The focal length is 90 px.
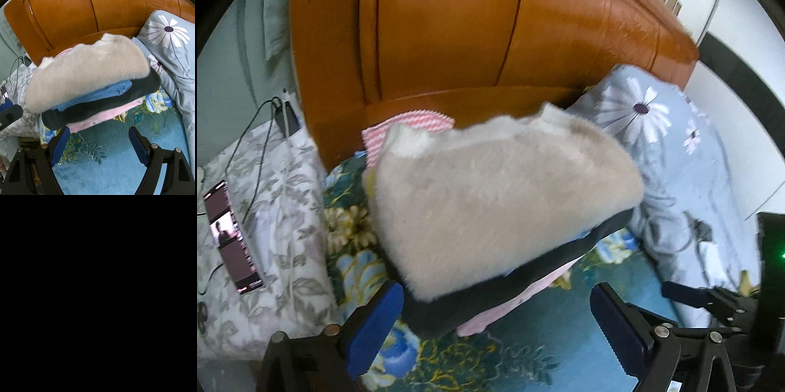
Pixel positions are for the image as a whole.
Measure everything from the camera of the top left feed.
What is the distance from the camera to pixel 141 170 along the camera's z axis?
0.194 m

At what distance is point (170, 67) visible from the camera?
0.276 metres

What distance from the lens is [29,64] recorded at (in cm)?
45.1

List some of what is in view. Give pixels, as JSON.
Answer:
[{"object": "blue garment", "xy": [99, 92]}, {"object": "black garment", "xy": [114, 99]}, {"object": "blue-grey daisy quilt", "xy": [181, 60]}]

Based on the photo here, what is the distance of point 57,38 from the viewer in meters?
0.382

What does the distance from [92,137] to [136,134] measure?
0.773 ft

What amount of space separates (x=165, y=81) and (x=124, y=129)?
0.271 meters

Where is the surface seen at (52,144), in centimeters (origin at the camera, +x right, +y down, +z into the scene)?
(-4.2, 4.3, 7.0)

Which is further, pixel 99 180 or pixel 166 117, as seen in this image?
pixel 166 117

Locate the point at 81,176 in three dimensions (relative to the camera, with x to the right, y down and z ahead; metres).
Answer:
(-0.056, 0.274, 0.230)

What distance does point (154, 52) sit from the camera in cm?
33.5

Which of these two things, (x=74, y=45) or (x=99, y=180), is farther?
(x=74, y=45)

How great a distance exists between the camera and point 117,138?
0.269 m

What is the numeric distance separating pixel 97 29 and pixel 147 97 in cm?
42.7

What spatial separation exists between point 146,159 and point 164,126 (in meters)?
0.295

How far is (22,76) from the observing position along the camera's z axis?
43.1 centimetres

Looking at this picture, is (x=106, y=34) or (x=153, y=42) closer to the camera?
(x=106, y=34)

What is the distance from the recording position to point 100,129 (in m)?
0.301
